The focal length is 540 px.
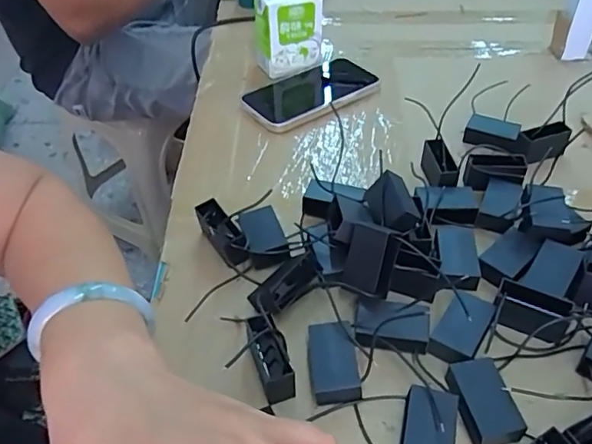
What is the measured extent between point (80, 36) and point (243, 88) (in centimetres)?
41.9

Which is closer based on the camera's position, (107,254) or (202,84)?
(107,254)

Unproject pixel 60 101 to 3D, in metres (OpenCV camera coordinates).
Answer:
(-0.454, -0.234, 1.063)

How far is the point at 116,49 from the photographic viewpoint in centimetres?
94.8

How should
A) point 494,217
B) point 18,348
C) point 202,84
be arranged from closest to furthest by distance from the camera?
point 494,217
point 202,84
point 18,348

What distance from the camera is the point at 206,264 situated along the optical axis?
0.414 meters

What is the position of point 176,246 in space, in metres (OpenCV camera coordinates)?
(-0.094, 0.019, 0.429)

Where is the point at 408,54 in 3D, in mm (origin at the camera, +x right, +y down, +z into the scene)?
(138, -203, 650)

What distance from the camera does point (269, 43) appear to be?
576 millimetres

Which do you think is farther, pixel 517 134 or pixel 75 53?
pixel 75 53

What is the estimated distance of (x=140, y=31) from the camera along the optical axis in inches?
38.86

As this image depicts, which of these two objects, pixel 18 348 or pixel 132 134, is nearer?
pixel 18 348

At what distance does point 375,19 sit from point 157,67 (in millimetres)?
398

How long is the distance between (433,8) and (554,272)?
0.507 meters

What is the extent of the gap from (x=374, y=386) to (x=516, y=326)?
0.111 metres

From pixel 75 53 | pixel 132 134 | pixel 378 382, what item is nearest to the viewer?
pixel 378 382

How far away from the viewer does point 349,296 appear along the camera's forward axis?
15.16 inches

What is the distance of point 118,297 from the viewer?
0.967 feet

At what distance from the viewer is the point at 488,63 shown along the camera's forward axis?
63.3 centimetres

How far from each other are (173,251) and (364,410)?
0.632 feet

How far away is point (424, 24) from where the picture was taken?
71.0 cm

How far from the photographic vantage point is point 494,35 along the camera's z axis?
694mm

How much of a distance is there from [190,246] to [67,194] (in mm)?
99
